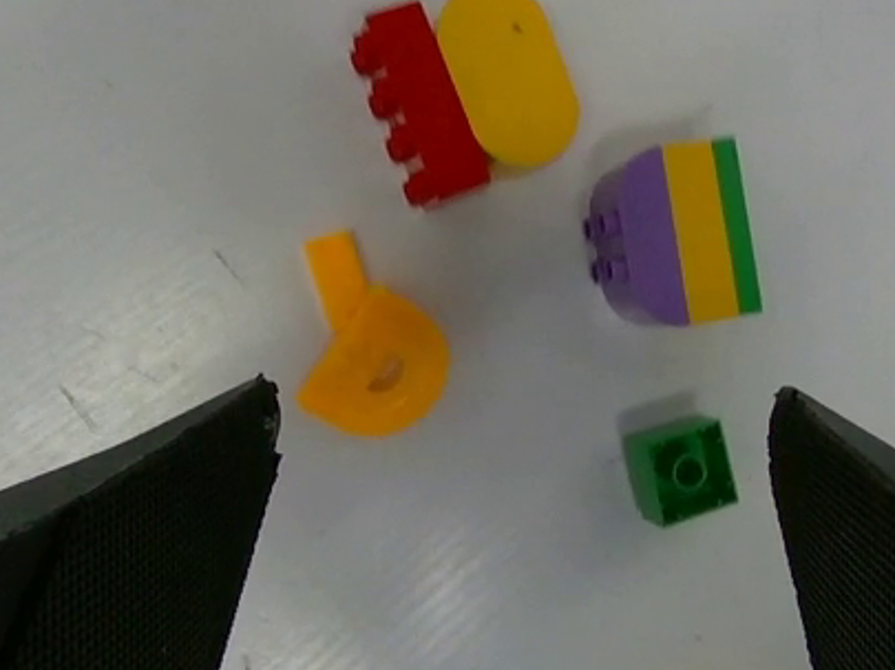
In a mirrored copy of this image, which would be further left, the green brick @ x=677, y=461 or the red lego @ x=396, y=56?
A) the green brick B) the red lego
Answer: A)
Is the green brick @ x=677, y=461 neither left of the centre nor in the exact middle of the photo?
A) yes B) no
Answer: A)
Viewed upside down, would the green brick @ x=677, y=461 look higher in the photo than the red lego @ x=396, y=56?
A) no B) yes
Answer: B)
Relative to the red lego @ x=396, y=56, does the gripper go toward or away from it when sliding slightly left in the camera's view?
A) toward B) away from
Answer: A)
